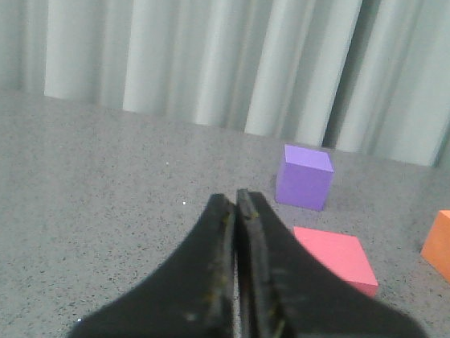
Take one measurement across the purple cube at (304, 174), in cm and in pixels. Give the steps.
Actual span ≈ 8.0 cm
Edges: (298, 206), (310, 149)
Span in pixels = √((310 - 298)² + (206 - 149)²) = 58 px
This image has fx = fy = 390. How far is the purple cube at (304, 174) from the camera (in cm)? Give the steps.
Depth = focal length × actual span / span in pixels = 390 × 8.0 / 58 = 53.8 cm
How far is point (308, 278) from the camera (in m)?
0.07
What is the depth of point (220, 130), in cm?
72.0
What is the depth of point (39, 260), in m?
0.35
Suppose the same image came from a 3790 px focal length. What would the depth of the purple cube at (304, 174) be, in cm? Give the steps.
Depth = focal length × actual span / span in pixels = 3790 × 8.0 / 58 = 522.8 cm
